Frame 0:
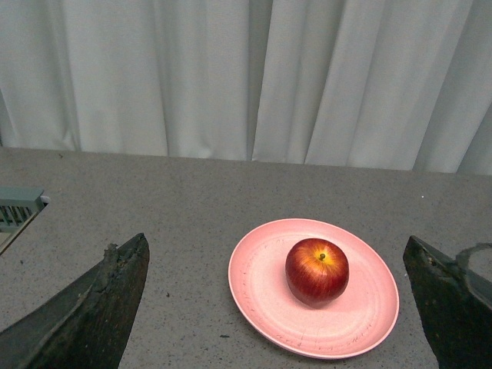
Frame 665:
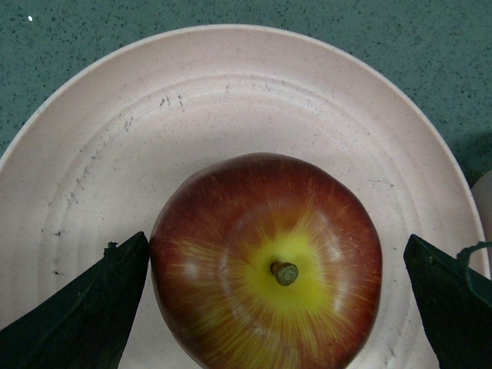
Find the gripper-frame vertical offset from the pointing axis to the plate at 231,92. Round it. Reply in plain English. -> In the gripper frame, the vertical correction needed to align with the plate at 231,92 is 3cm up.
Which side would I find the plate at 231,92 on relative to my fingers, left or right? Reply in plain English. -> Aligning the TCP with the plate at 231,92 requires a shift to the left.
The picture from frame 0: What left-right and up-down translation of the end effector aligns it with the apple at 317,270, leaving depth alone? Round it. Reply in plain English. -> The lateral and vertical move bringing the gripper in line with the apple at 317,270 is 8cm to the right and 20cm down.
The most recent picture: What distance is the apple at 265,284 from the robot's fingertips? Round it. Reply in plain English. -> The distance separating the apple at 265,284 from the fingertips is 2cm.
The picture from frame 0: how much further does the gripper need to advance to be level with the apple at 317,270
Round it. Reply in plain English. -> Depth-wise, along the approach, the apple at 317,270 lies in front of the fingers by 19cm.
